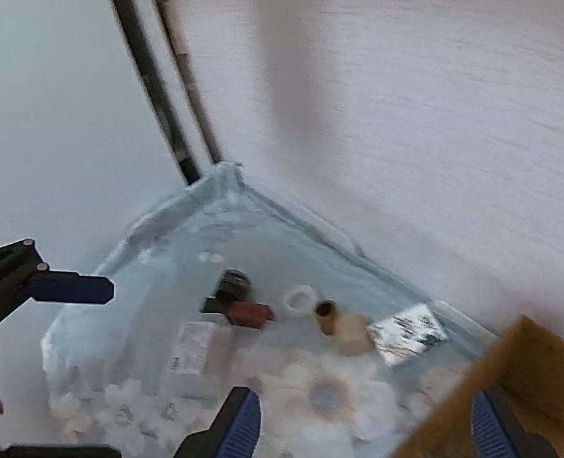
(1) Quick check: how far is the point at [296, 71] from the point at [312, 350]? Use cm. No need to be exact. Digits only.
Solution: 26
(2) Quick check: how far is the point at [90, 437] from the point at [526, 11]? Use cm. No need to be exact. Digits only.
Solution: 53
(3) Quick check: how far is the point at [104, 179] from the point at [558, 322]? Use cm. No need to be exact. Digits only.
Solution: 59
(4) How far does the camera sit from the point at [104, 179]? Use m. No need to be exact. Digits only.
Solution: 0.57
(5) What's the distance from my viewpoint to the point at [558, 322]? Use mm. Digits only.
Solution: 244
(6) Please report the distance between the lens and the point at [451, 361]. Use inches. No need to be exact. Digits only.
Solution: 13
